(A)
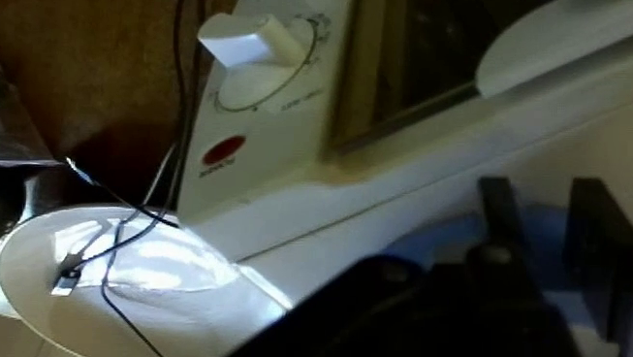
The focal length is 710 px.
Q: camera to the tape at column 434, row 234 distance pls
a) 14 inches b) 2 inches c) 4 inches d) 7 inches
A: d
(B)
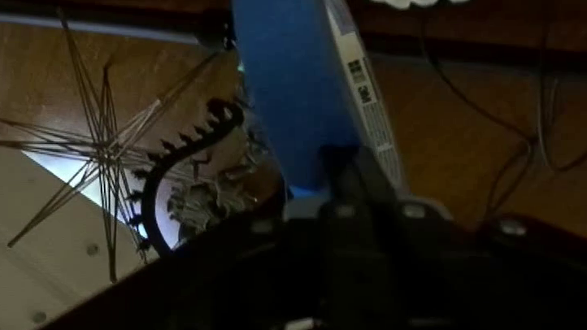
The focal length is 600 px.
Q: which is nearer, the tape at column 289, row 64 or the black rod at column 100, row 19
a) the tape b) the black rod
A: a
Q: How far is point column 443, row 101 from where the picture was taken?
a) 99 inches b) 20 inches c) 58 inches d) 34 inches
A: b
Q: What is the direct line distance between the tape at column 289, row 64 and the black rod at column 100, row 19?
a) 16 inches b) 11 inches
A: a
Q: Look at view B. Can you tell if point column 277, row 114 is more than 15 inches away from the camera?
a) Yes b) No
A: b
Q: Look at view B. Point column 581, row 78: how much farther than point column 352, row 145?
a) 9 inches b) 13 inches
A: a
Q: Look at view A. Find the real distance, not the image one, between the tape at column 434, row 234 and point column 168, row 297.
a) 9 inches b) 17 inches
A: b
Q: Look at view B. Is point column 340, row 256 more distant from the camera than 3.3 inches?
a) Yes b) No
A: a
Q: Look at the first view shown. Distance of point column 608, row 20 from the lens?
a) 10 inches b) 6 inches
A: b
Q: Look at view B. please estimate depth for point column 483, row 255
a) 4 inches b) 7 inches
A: a
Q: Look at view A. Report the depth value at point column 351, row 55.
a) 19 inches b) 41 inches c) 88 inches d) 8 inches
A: d
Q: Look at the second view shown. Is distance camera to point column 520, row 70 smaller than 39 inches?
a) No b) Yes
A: b
